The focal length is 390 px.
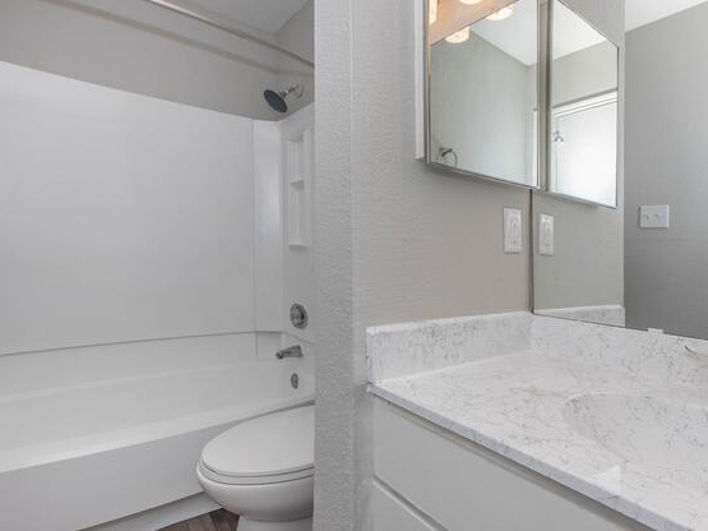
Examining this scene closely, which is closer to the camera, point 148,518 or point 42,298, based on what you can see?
point 148,518

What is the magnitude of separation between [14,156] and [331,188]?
1.71 meters

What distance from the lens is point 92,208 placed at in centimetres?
192

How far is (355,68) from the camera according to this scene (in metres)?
0.79

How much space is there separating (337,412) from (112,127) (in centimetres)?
187

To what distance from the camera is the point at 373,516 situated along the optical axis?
80cm

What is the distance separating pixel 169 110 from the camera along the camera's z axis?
2090 mm

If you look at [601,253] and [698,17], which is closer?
[698,17]

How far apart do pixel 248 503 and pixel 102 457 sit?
0.61 m

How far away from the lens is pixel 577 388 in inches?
29.6

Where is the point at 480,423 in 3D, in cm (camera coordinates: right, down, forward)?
(19, 24, 59)

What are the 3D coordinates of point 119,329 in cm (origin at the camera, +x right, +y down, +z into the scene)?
(-115, 32, 198)

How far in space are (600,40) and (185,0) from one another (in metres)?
2.15

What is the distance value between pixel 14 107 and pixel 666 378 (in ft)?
8.18

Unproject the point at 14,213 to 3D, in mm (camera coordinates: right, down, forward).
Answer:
(-1464, -223, 1759)

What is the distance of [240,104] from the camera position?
247 centimetres

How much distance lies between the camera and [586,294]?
3.31 ft

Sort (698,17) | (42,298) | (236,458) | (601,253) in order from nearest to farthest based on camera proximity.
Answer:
1. (698,17)
2. (601,253)
3. (236,458)
4. (42,298)

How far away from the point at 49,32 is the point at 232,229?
1230mm

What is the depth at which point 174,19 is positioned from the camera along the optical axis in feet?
7.35

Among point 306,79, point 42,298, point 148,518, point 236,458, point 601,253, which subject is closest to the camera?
point 601,253

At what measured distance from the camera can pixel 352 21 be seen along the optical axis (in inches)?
30.8
